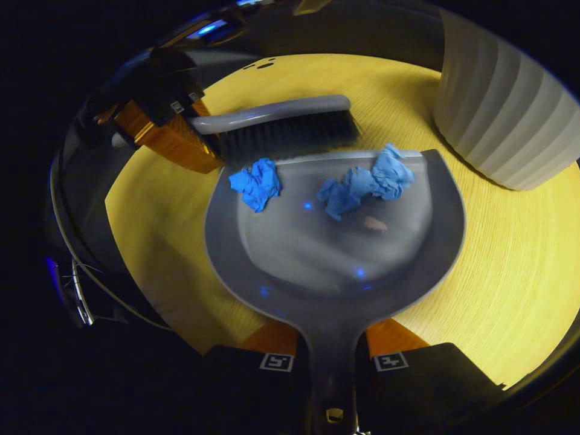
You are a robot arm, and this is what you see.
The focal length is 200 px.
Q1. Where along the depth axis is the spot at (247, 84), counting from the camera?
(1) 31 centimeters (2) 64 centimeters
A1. (1)

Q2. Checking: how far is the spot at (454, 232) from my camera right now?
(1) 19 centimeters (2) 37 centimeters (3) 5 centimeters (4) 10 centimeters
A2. (4)

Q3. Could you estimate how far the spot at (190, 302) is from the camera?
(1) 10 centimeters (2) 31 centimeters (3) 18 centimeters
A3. (3)

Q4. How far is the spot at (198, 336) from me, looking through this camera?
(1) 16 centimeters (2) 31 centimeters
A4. (1)

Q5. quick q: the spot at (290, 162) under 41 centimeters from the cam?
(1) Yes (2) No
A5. (1)

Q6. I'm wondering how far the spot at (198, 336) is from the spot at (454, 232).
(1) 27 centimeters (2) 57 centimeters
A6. (1)

